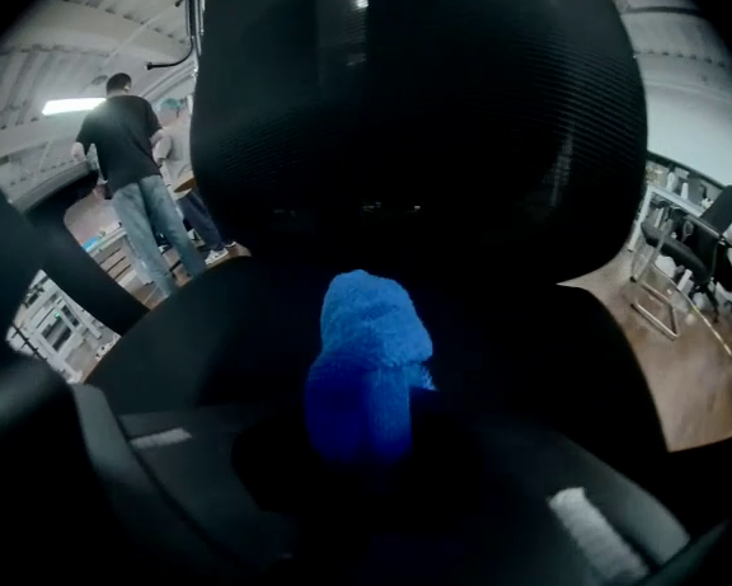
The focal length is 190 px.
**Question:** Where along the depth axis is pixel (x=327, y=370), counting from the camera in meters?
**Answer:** 0.071 meters.

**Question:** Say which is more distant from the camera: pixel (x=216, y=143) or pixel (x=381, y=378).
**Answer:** Pixel (x=216, y=143).

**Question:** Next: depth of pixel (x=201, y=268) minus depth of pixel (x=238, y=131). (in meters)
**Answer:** 1.066 meters.

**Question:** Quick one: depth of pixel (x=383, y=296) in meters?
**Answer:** 0.089 meters.

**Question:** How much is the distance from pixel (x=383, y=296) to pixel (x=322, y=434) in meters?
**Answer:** 0.064 meters.

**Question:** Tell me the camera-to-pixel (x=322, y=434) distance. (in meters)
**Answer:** 0.066 meters.

